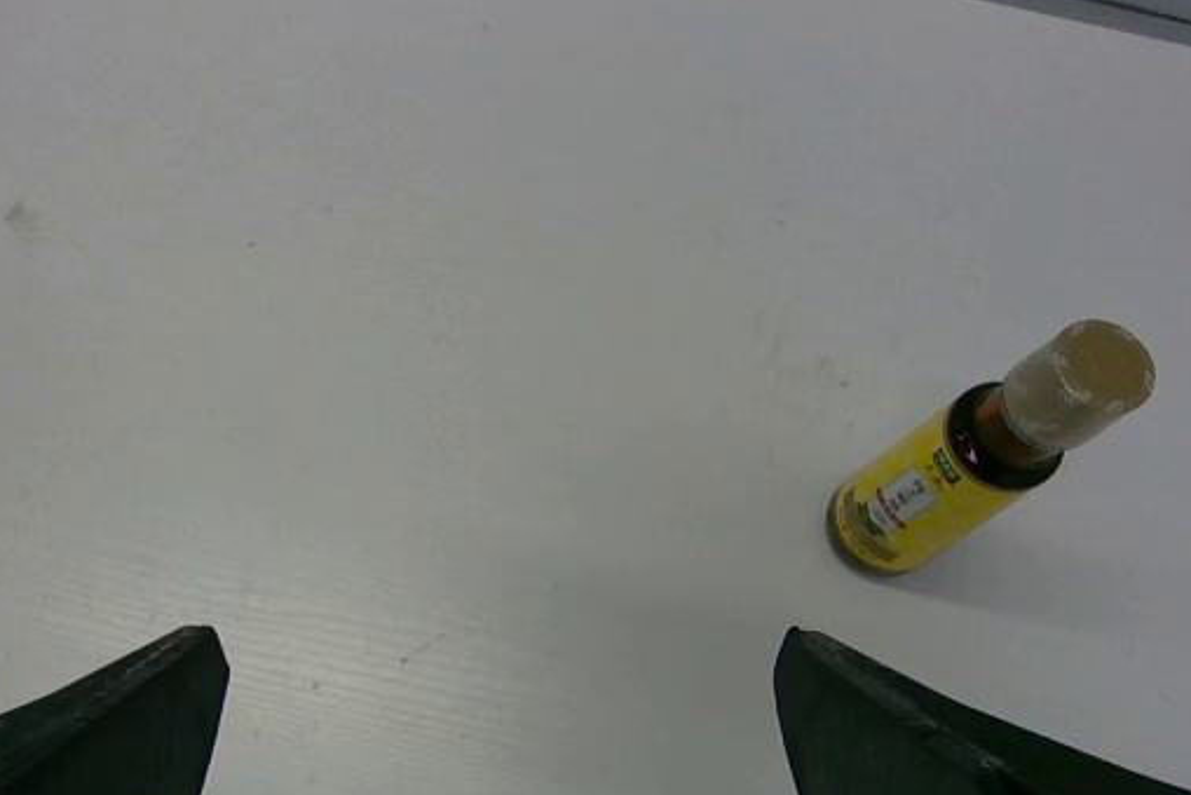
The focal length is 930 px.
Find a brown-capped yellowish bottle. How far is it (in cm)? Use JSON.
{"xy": [999, 439], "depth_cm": 27.1}
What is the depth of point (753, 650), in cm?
36.6
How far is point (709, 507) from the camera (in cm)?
38.4
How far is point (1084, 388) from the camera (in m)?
0.24
